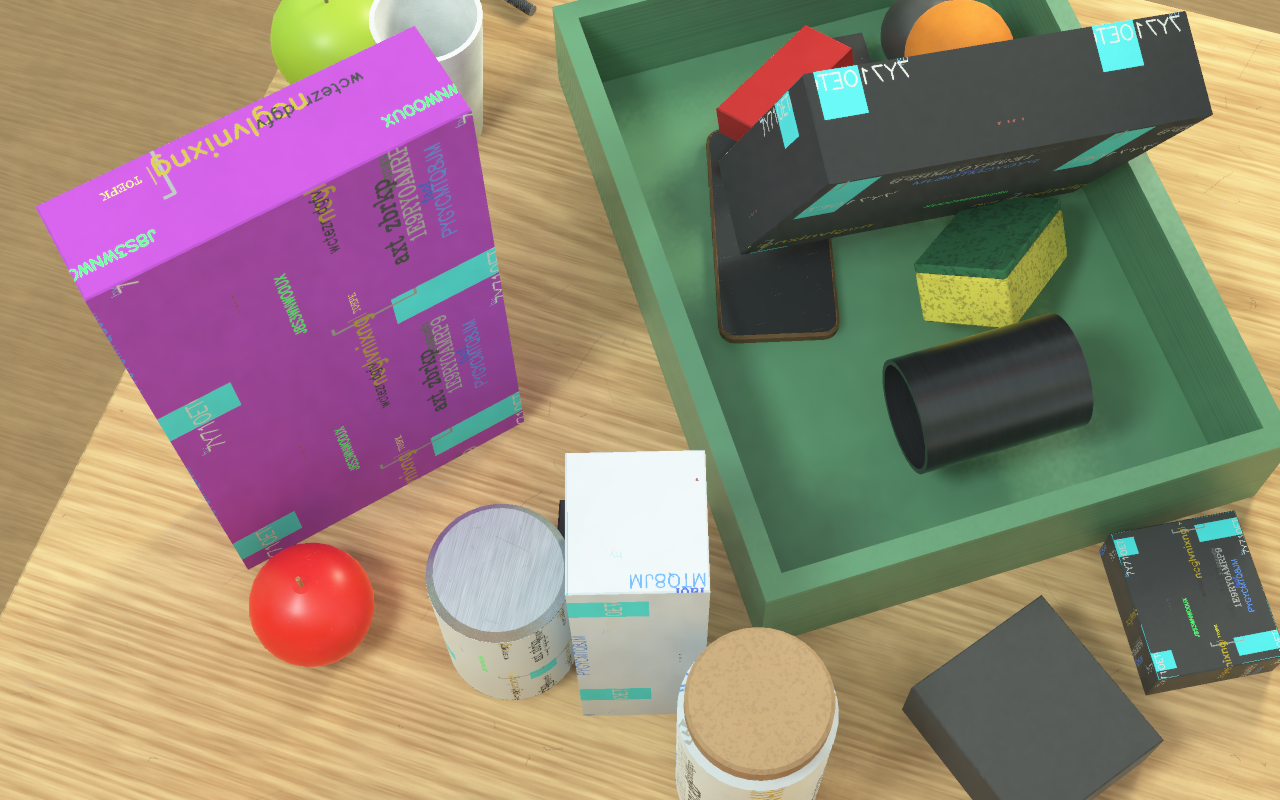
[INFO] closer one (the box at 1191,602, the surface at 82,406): box at 1191,602
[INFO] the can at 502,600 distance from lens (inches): 35.1
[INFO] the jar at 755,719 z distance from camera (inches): 32.3
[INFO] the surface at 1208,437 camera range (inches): 40.8
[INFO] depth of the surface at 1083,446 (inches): 41.0
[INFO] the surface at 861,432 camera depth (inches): 41.2
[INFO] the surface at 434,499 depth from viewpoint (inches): 40.7
